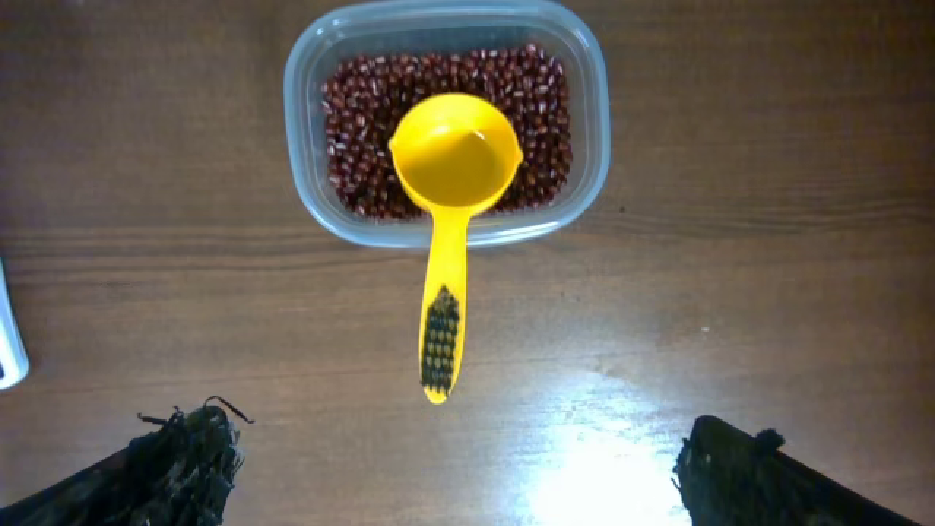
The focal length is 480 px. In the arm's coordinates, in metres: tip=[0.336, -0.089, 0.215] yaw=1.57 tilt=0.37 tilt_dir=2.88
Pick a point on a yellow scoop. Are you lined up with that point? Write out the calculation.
Yellow scoop: at (456, 151)
Going straight down, the gripper lands at: (439, 326)
Offset right in the image ≈ 0.011 m
Offset up in the image ≈ 0.082 m
Image right, in the arm's axes = (cos(yaw), sin(yaw)) = (cos(1.57), sin(1.57)) = (0.001, 1.000)
Image up, in the arm's axes = (-sin(yaw), cos(yaw)) = (-1.000, 0.001)
Move = offset right × image right + offset up × image up = 0.011 × (0.001, 1.000) + 0.082 × (-1.000, 0.001) = (-0.082, 0.011) m
New position = tip + move = (0.336, -0.089) + (-0.082, 0.011) = (0.254, -0.078) m
Distance to move = √((-0.082)² + 0.011²) = 0.083 m
Lined up (within 0.02 m)? 0.083 ≥ 0.02, so no
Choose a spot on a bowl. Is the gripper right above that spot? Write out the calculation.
Bowl: at (420, 27)
Going straight down, the gripper lands at: (439, 326)
Offset right in the image ≈ -0.008 m
Offset up in the image ≈ 0.142 m
Image right, in the arm's axes = (cos(yaw), sin(yaw)) = (cos(1.57), sin(1.57)) = (0.001, 1.000)
Image up, in the arm's axes = (-sin(yaw), cos(yaw)) = (-1.000, 0.001)
Move = offset right × image right + offset up × image up = -0.008 × (0.001, 1.000) + 0.142 × (-1.000, 0.001) = (-0.142, -0.008) m
New position = tip + move = (0.336, -0.089) + (-0.142, -0.008) = (0.194, -0.097) m
Distance to move = √((-0.142)² + (-0.008)²) = 0.142 m
Lined up (within 0.02 m)? 0.142 ≥ 0.02, so no
